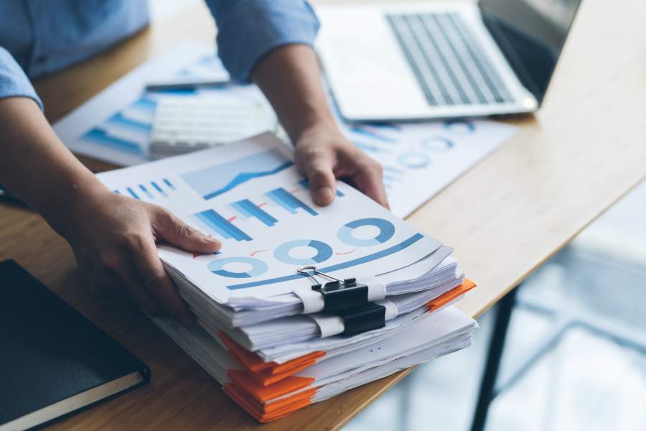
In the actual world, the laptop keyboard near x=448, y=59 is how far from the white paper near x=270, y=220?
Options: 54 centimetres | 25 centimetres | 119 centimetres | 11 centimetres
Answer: 54 centimetres
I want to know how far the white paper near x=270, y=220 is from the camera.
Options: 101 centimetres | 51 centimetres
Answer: 101 centimetres
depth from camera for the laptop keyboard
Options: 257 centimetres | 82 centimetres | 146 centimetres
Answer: 146 centimetres
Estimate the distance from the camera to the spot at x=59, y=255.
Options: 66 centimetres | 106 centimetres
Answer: 106 centimetres
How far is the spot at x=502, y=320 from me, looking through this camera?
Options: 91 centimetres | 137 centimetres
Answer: 137 centimetres
